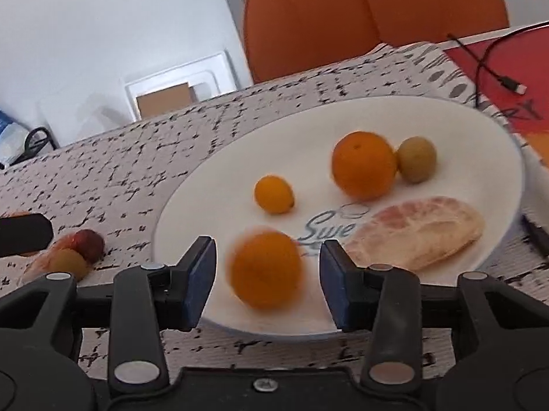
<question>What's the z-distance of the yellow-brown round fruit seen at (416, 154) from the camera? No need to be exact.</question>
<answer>~25 centimetres</answer>
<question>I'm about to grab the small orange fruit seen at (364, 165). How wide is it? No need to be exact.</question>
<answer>~4 centimetres</answer>
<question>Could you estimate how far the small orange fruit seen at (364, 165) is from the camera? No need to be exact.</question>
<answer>~24 centimetres</answer>
